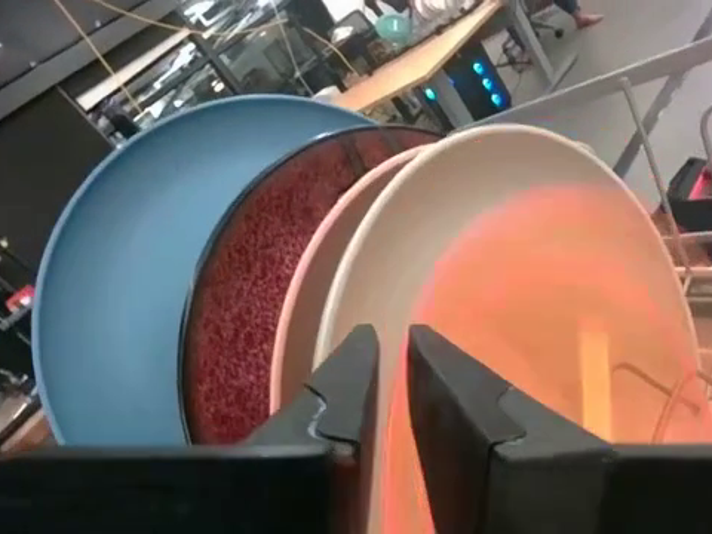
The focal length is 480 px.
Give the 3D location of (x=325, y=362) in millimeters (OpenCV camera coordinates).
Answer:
(-5, 16, 84)

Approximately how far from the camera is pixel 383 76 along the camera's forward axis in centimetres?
292.5

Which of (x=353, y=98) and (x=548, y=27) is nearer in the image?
(x=353, y=98)

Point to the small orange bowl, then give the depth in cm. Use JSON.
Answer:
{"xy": [542, 327], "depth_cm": 16.4}

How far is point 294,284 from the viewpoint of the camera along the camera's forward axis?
14.8 centimetres

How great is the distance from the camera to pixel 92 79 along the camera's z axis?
3.812 m

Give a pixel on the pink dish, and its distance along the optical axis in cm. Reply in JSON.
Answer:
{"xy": [313, 297], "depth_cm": 14.7}

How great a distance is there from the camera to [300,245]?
0.676 ft

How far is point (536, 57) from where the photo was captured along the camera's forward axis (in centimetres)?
292.3

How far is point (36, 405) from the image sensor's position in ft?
4.760

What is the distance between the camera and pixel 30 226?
3679mm

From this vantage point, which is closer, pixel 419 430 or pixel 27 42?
pixel 419 430

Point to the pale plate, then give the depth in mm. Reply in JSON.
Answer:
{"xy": [513, 163], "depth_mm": 167}

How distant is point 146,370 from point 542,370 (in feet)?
0.572

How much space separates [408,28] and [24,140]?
9.717 feet

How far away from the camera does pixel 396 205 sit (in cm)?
14.4

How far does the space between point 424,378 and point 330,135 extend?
145 mm

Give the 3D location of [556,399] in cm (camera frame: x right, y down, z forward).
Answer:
(6.8, 4.5, 16.1)

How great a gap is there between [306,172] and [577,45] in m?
3.703

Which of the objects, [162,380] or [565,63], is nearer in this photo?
[162,380]
